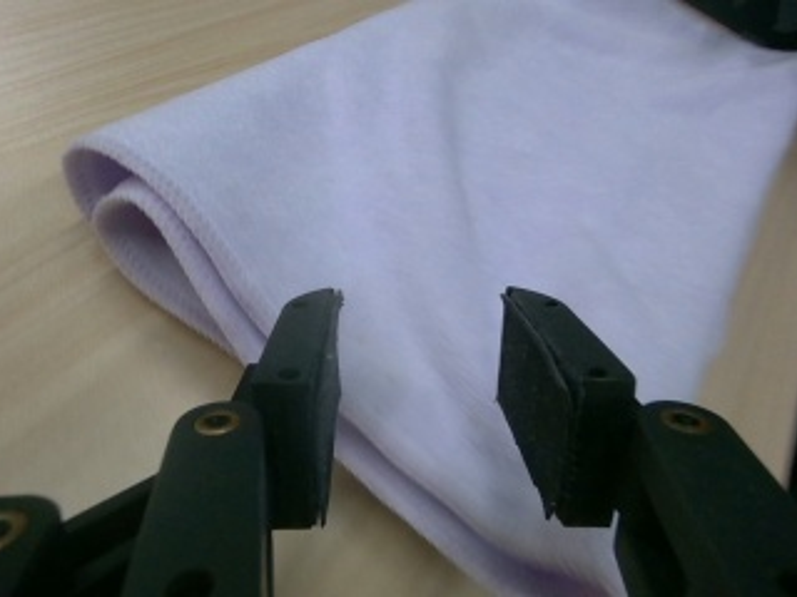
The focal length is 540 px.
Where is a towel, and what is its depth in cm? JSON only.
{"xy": [486, 145], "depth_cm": 23.4}
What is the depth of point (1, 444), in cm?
12.7
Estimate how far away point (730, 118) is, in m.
0.299
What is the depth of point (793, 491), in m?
0.260
